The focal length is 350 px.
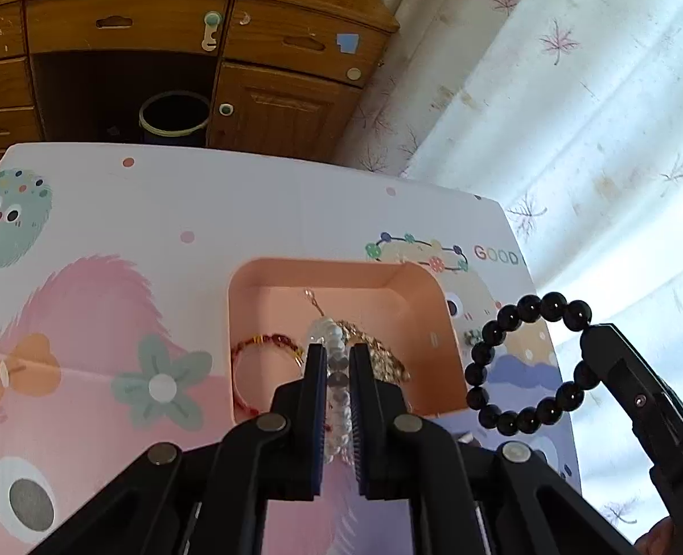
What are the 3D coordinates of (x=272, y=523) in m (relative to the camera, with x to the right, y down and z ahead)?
(-0.047, 0.175, 0.200)

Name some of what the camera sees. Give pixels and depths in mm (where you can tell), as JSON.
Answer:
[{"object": "dark waste bin", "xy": [174, 116], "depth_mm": 934}, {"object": "leaf-patterned white curtain", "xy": [588, 110], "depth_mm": 330}, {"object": "shallow peach-pink plastic tray", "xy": [423, 289], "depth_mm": 304}, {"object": "cartoon-printed desk", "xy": [117, 223], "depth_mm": 261}, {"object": "wooden dresser", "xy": [151, 24], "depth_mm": 490}, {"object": "red-and-gold bead bracelet", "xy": [265, 341]}]

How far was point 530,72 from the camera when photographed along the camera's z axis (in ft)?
1.171

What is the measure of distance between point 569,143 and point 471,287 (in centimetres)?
23.9

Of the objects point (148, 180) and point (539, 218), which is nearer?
point (148, 180)

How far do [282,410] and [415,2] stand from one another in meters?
0.790

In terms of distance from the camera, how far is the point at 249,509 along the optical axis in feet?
0.180

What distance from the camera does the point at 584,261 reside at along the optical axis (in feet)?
1.150

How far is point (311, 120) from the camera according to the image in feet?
2.606

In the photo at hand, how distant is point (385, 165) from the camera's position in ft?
2.154

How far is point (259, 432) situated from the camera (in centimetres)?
7.7

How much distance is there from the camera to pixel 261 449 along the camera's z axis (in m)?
0.072

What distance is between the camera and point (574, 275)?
1.201 feet

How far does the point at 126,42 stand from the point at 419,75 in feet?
1.998

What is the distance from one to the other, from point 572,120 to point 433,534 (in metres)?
0.495

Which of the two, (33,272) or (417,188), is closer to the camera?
(33,272)

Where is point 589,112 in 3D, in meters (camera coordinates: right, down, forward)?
(0.319, -0.207, 0.327)
